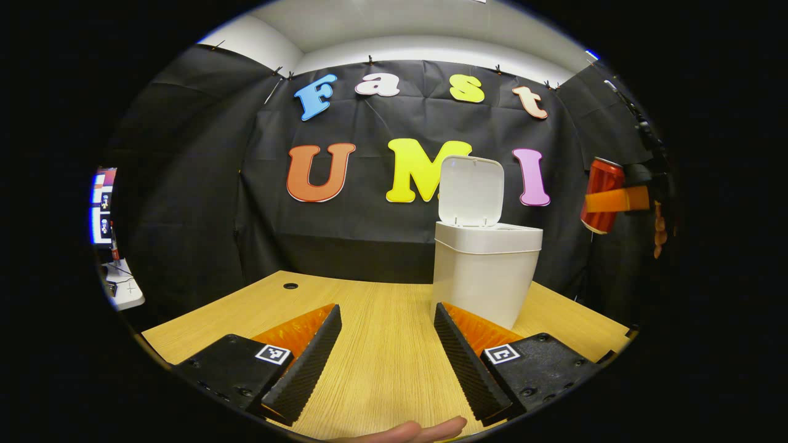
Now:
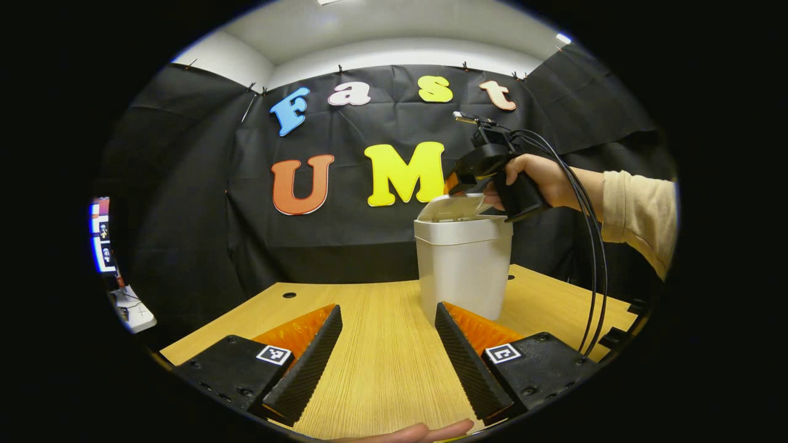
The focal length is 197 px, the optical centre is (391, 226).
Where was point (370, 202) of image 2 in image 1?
[389, 197]
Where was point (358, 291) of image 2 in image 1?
[364, 289]
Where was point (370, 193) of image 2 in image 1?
[390, 188]
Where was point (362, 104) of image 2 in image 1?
[390, 95]
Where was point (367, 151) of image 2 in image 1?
[391, 144]
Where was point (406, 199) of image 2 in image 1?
[427, 198]
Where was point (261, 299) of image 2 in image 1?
[261, 287]
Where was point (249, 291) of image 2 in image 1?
[250, 277]
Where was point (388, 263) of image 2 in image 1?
[399, 262]
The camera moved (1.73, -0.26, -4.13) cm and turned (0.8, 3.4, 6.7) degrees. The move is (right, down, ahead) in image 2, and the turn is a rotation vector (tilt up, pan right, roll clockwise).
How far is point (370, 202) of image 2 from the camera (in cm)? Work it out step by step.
Match in image 1: (389, 197)
Lens distortion: small
With the camera's turn undone = (389, 197) rotated by (-0.8, -3.4, -6.7) degrees = (374, 201)
Disparity in x = 374 - 370 = 4 px, too small to triangulate
Depth by eye ≈ 78.1 cm
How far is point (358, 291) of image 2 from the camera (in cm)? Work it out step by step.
Match in image 1: (364, 289)
Lens distortion: too large to triangulate
Depth by eye ≈ 65.9 cm
